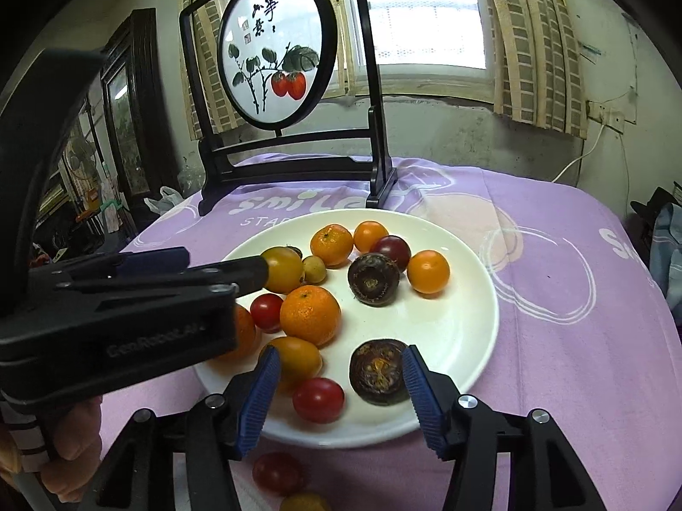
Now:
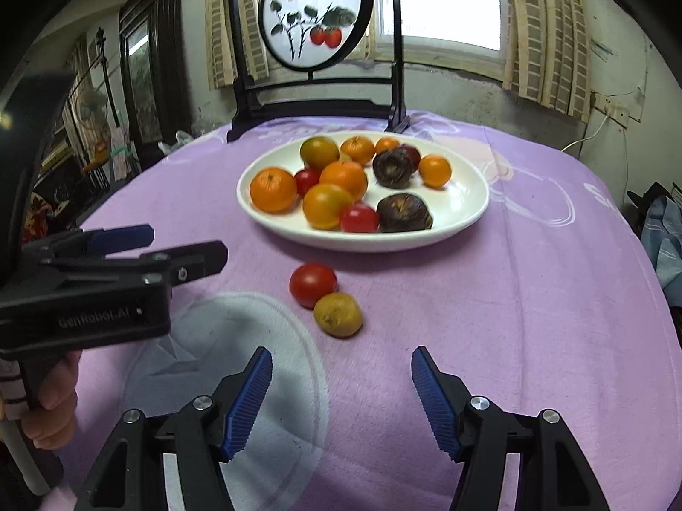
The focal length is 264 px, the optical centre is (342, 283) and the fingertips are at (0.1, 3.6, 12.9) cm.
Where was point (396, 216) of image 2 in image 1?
[373, 388]
